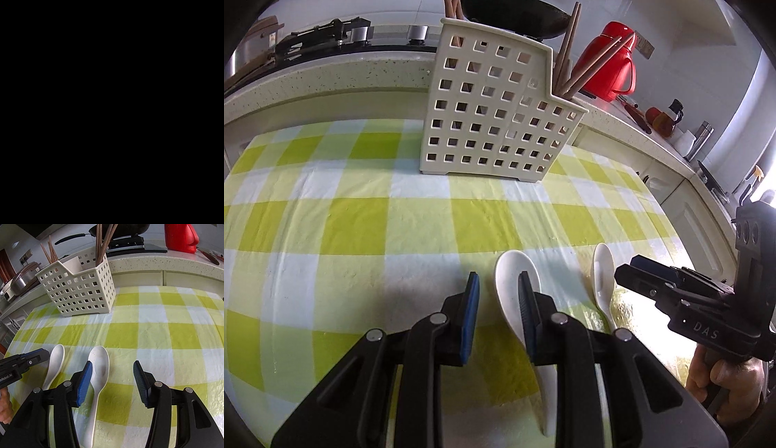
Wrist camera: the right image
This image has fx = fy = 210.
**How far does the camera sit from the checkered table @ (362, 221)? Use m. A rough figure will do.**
Around 0.15 meters.

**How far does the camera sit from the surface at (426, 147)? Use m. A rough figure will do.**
Around 0.17 meters.

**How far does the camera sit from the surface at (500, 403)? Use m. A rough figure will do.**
Around 0.10 meters.

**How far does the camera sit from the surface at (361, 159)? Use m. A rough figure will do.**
Around 0.19 meters.

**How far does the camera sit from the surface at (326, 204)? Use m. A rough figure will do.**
Around 0.14 meters.

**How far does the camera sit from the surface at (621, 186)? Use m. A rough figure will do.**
Around 0.35 meters.

